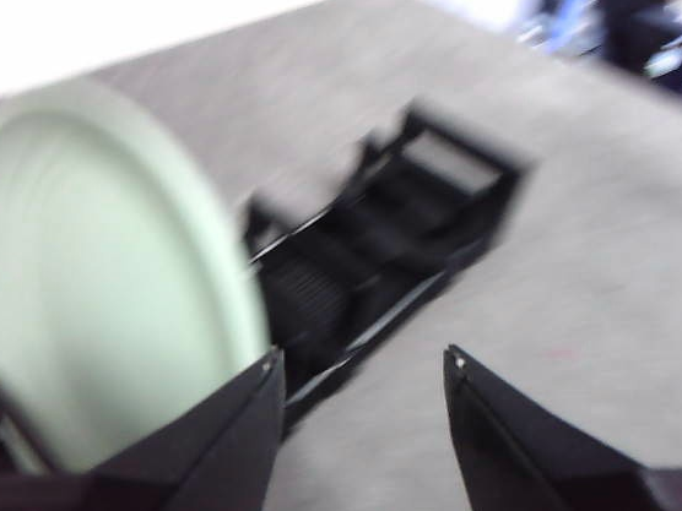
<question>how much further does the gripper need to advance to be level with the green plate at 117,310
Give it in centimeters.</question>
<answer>11.6 centimeters from the fingertips.</answer>
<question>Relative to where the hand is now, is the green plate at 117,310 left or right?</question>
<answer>Left!</answer>
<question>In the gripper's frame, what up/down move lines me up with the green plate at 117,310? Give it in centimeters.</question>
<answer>The gripper should go 4.3 centimeters down.</answer>
